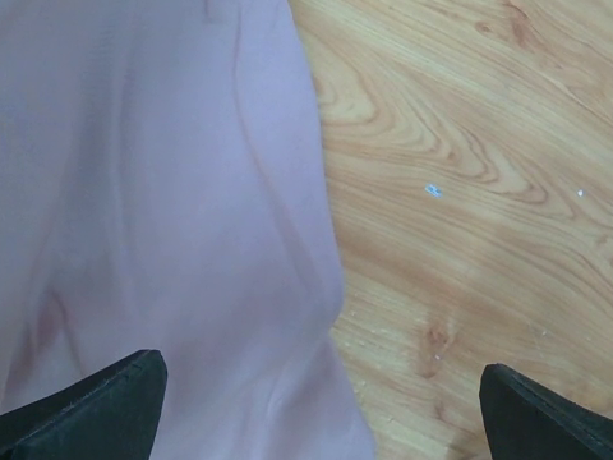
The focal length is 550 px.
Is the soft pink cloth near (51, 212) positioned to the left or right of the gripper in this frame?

left

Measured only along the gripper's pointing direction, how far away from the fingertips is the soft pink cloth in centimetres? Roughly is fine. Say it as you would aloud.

four centimetres

